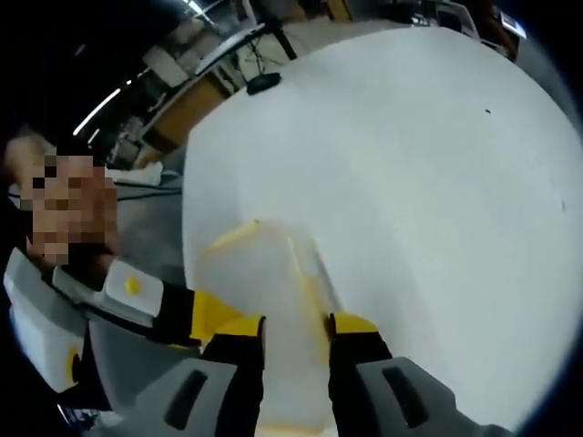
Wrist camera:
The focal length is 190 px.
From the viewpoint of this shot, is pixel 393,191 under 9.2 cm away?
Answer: no
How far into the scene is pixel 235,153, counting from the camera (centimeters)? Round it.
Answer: 33 cm
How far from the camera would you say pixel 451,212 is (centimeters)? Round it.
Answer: 16 cm
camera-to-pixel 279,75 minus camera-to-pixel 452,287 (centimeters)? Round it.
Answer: 24 cm
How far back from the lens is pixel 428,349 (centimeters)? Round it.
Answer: 12 cm
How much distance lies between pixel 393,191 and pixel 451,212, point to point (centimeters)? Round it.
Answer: 7 cm
